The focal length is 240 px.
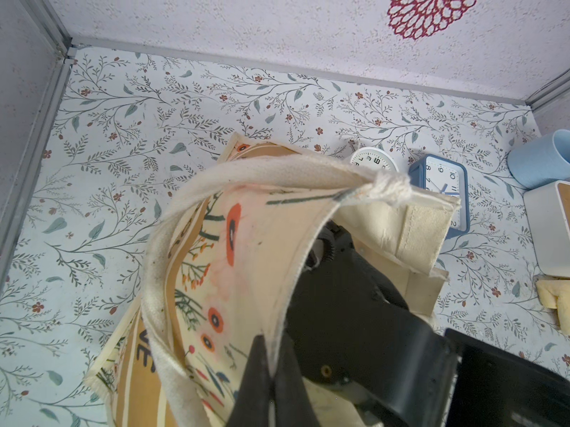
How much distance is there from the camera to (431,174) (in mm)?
481

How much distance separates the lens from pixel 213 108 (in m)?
0.469

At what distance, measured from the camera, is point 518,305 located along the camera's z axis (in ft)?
1.539

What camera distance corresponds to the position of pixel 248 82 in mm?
502

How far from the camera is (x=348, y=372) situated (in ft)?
0.340

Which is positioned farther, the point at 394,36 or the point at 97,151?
the point at 394,36

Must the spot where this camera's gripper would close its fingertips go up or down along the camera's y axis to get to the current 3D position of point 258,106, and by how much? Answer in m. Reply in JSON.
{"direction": "up", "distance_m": 0.257}

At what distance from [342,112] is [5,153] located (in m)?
0.620

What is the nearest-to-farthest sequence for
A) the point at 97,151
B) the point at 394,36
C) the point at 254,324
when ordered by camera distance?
the point at 254,324 < the point at 97,151 < the point at 394,36

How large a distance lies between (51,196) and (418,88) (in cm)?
77.4

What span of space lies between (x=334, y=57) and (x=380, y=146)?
223 mm

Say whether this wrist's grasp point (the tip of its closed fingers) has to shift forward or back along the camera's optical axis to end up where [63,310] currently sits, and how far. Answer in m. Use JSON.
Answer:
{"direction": "forward", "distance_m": 0.238}

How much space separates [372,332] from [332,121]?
0.469m

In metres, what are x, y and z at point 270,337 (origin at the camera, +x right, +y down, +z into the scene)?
(-0.005, 0.040, 0.082)

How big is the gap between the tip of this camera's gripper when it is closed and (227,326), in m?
0.024

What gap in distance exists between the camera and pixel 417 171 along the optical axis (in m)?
0.482

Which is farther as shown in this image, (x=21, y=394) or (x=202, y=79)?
(x=202, y=79)

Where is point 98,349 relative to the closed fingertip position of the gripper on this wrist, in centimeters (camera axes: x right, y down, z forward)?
(-26.2, 13.2, 23.4)

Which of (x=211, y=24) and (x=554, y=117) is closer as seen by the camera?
(x=211, y=24)

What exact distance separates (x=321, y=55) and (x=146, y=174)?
44.3cm

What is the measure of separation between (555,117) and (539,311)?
19.27 inches

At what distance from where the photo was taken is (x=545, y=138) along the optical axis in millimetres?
517

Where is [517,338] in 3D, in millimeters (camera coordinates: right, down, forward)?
(415, 211, 450)

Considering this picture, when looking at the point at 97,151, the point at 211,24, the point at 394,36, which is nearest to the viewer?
the point at 97,151

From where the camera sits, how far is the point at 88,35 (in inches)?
18.53

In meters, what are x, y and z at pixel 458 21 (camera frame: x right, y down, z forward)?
(0.353, -0.366, 0.499)

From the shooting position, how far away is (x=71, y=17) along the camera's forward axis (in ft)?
1.439
